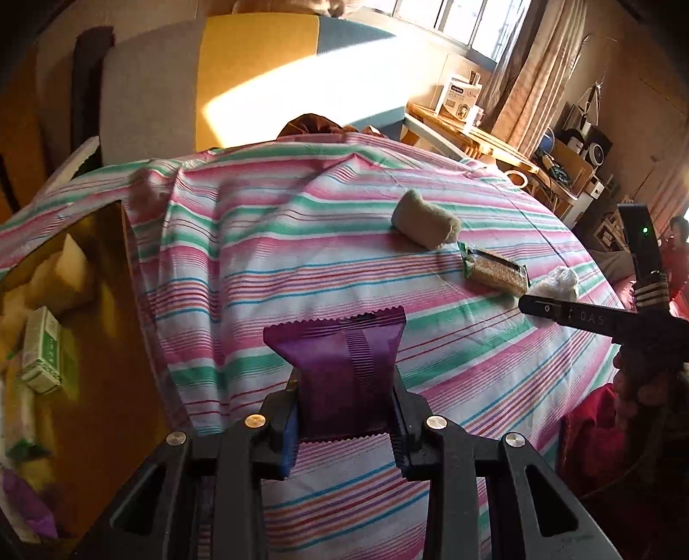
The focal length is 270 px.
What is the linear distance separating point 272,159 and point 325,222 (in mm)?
146

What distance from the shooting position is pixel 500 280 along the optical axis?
10.99 inches

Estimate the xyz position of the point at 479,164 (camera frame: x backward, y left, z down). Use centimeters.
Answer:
(-67.7, -40.5, -35.8)

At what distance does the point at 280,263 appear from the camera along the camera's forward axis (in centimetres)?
24.2

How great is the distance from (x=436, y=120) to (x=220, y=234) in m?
1.089

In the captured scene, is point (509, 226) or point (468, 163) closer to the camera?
point (509, 226)

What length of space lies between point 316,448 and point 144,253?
24.2cm

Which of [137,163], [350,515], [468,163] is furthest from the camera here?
[468,163]

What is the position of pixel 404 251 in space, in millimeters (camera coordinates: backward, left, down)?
(-299, -68, -33)

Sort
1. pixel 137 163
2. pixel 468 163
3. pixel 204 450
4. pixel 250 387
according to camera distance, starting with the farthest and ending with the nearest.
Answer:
pixel 468 163, pixel 137 163, pixel 250 387, pixel 204 450

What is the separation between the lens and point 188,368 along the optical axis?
0.158 metres

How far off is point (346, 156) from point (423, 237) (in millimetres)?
193

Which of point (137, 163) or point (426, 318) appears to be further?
point (137, 163)

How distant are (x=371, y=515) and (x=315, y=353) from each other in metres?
0.125

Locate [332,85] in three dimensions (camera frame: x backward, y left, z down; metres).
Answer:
(-0.738, 0.041, -0.673)

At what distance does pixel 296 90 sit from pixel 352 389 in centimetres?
93.3

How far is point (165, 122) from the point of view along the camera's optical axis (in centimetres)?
60.7

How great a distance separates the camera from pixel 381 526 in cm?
11.1

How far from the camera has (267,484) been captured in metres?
0.120

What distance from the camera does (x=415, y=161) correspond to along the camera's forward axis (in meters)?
0.495

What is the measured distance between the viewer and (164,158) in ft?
2.231

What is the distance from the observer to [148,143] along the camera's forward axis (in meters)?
0.620
